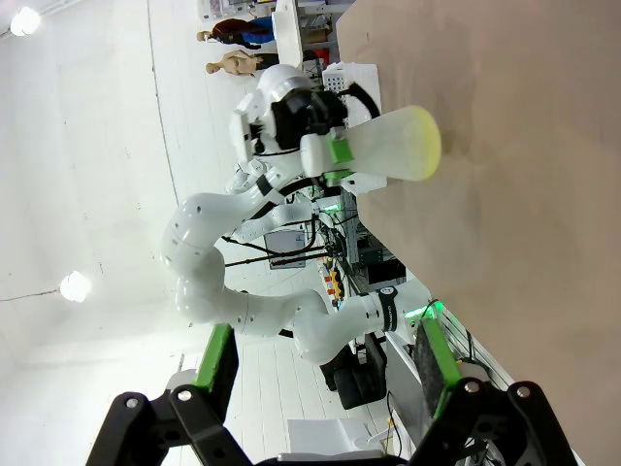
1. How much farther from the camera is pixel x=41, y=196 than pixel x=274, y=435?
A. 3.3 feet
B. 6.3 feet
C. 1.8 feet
A
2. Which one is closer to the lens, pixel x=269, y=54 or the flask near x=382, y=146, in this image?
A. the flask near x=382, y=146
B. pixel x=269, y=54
A
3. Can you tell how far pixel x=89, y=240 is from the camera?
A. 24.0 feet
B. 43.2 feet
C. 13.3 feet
C
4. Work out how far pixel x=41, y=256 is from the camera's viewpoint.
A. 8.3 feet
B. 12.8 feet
B
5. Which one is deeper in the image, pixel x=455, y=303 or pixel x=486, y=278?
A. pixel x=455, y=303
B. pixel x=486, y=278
A
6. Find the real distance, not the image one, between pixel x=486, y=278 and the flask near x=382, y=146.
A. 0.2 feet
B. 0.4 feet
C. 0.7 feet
C
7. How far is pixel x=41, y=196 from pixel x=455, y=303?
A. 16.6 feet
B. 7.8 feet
A
